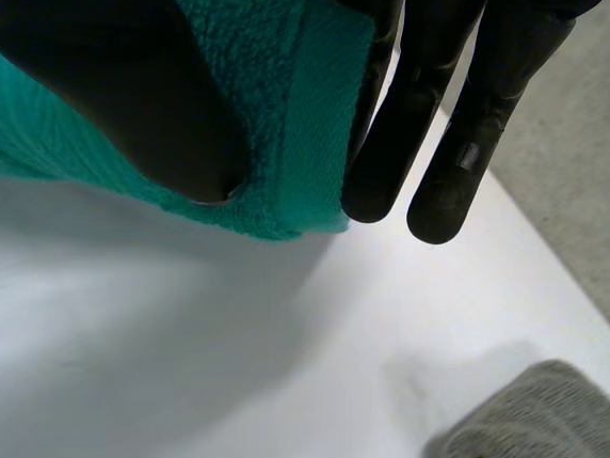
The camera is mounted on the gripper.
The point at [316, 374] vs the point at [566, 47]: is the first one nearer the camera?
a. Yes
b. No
a
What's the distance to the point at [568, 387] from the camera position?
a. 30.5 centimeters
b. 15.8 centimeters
a
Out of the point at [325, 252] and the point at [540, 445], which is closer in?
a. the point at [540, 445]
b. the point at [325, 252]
a
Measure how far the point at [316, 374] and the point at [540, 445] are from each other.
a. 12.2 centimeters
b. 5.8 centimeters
a
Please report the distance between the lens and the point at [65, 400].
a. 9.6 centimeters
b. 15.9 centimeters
b
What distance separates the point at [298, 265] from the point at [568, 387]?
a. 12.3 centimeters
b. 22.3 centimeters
b
